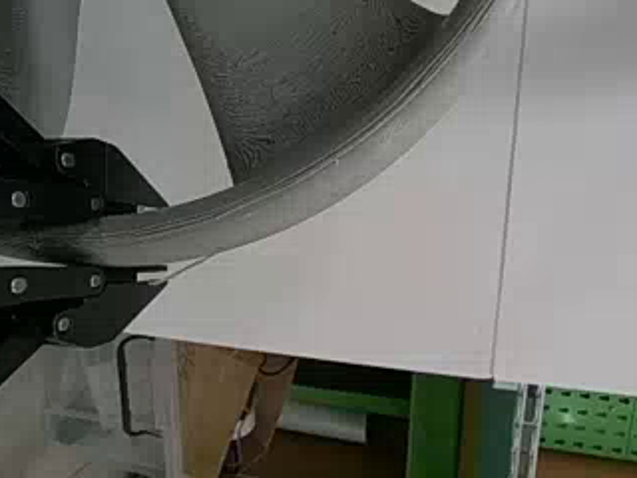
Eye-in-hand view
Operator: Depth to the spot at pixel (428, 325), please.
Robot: Approx. 34.9 centimetres
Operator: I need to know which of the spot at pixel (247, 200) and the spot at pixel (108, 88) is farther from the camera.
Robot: The spot at pixel (108, 88)
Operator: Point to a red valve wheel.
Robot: This image doesn't seem to have a red valve wheel in it.
